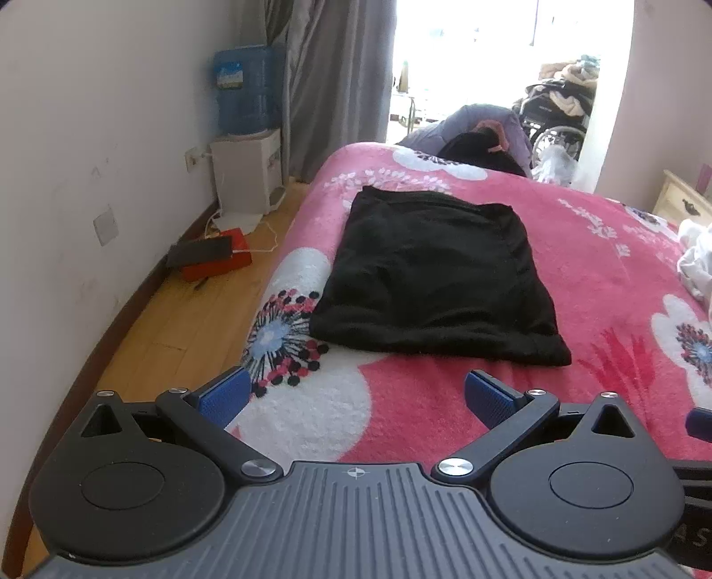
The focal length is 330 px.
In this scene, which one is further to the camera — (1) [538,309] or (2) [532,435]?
(1) [538,309]

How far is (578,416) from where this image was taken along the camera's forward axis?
78 millimetres

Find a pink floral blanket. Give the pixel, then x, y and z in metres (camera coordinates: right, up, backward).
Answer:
(445,414), at (0.064, -0.090, -0.231)

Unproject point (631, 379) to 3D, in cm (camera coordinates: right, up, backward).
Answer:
(28.6, -9.1, -25.5)

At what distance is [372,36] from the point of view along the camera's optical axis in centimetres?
106.0

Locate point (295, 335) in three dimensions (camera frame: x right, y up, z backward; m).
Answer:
(-0.055, -0.037, -0.287)

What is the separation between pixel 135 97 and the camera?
683mm

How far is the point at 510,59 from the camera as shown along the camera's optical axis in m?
2.15

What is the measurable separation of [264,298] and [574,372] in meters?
0.32

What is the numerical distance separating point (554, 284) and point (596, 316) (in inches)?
2.65

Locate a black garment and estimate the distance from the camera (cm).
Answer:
(434, 276), 33.2 cm

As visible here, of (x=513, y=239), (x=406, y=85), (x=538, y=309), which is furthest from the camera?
(x=406, y=85)

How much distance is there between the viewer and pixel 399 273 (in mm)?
334

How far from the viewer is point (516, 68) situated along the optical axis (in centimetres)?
209.1

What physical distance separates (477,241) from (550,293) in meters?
0.11

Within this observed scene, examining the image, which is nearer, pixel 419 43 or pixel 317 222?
pixel 317 222

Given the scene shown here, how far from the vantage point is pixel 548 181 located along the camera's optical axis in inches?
62.83

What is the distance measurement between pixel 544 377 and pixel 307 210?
38.2 cm

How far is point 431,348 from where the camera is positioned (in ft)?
0.89
